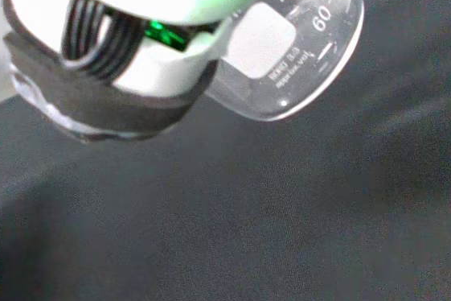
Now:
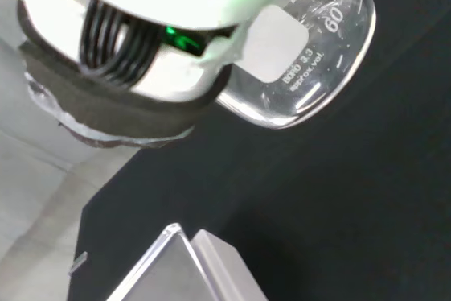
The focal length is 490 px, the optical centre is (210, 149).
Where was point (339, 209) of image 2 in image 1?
[163, 206]
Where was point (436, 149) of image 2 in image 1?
[349, 142]
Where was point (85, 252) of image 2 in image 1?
out of view
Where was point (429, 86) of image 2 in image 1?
[374, 62]
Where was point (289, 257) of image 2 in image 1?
[51, 262]
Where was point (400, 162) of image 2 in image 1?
[285, 154]
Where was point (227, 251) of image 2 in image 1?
out of view
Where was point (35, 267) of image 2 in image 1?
out of view
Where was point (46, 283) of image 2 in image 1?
out of view
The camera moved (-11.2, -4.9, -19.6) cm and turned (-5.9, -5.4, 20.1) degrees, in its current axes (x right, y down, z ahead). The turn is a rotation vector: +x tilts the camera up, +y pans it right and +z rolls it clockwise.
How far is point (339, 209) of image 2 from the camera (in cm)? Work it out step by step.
Same point in image 1: (163, 206)
Lens distortion: small
Corrected for the turn = (163, 206) rotated by (5.9, 5.4, -20.1) degrees = (222, 161)
Disparity in x = 222 − 339 = -117 px
Pixels from centre = 222 − 210 = 12 px
Depth = (focal length × move right − pixels from centre × move ahead) ÷ disparity = (490 × (-11.2) − 12 × (-19.6)) ÷ (-117) = (-5488 − (-235.2)) ÷ (-117) = -5252.8 ÷ (-117) = 44.9 cm
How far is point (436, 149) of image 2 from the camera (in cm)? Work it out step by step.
Same point in image 1: (349, 142)
Lens distortion: small
Corrected for the turn = (349, 142) rotated by (5.9, 5.4, -20.1) degrees = (381, 33)
Disparity in y = 33 − 149 = -116 px
Pixels from centre = 33 − 149 = -116 px
Depth = (focal length × move down − pixels from centre × move ahead) ÷ disparity = (490 × (-4.9) − (-116) × (-19.6)) ÷ (-116) = (-2401 − 2273.6) ÷ (-116) = -4674.6 ÷ (-116) = 40.3 cm
